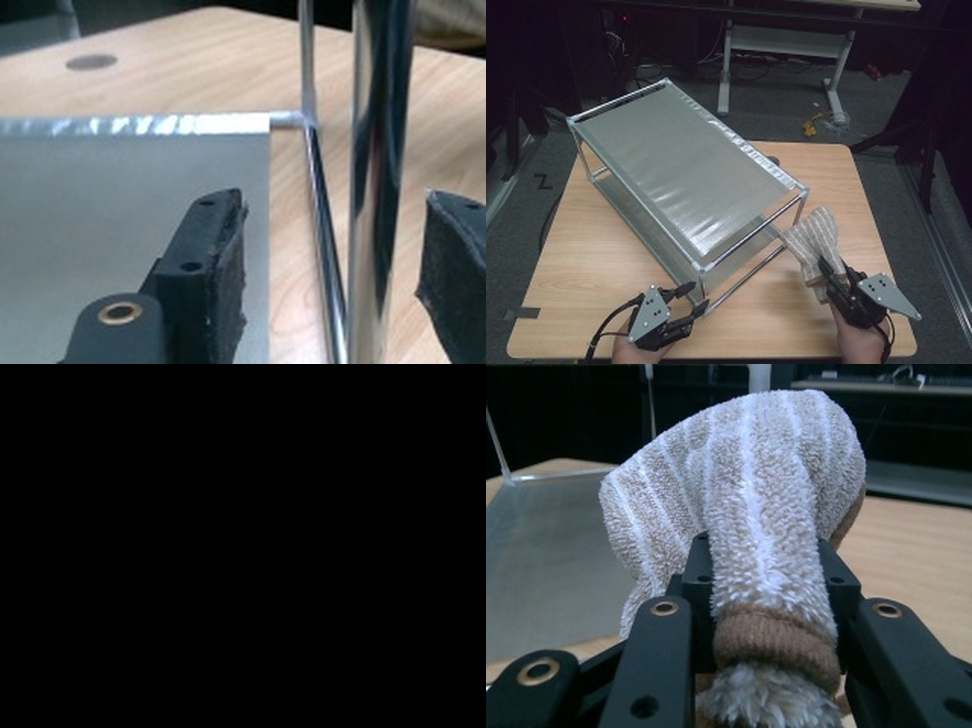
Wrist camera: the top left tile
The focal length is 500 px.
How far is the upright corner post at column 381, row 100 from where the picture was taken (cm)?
7 centimeters from the camera.
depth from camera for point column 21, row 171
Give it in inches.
Estimated at 13 inches.
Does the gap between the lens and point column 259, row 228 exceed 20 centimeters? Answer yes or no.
yes
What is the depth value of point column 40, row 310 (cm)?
Looks like 23 centimeters.
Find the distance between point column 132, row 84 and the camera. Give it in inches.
Somewhere near 18 inches.
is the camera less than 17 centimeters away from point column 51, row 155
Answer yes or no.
no
